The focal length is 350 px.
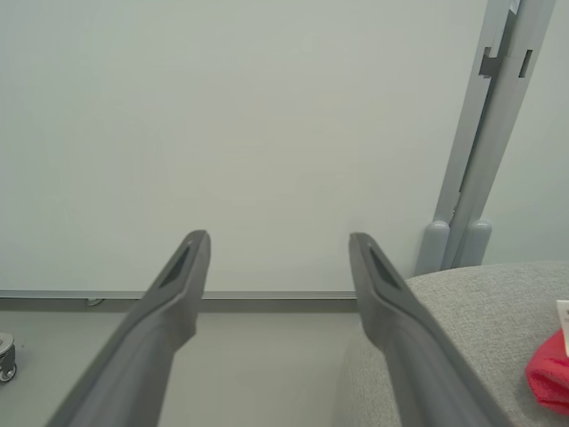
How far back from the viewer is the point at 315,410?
0.544 meters

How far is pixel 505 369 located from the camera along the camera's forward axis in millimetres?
232

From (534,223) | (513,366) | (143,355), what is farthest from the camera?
(534,223)

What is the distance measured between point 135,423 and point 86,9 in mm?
508

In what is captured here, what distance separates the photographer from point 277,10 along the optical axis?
1.395ft

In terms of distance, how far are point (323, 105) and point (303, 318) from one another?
42.0cm

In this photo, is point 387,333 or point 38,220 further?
point 38,220

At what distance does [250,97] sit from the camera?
0.478 metres

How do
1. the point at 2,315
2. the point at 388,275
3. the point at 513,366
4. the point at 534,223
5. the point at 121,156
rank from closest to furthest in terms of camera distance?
the point at 388,275 → the point at 513,366 → the point at 121,156 → the point at 534,223 → the point at 2,315

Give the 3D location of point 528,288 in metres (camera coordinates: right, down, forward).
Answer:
(0.201, 0.062, 0.294)

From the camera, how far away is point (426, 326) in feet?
0.247

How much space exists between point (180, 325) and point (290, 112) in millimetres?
442

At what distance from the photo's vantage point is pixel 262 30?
436mm

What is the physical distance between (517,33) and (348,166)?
0.270 meters

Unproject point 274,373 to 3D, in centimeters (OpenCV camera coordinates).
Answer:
(-1.7, 27.4, 59.8)

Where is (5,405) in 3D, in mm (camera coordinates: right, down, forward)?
(-457, 316, 533)

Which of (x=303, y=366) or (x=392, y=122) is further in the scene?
(x=303, y=366)

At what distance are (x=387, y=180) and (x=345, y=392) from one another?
32.2cm

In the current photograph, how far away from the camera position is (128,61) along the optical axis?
44.8 cm

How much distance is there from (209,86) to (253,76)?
0.203 feet

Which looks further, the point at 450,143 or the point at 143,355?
the point at 450,143

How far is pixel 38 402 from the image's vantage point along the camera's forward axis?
542 mm

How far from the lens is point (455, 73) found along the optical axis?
47.2 centimetres
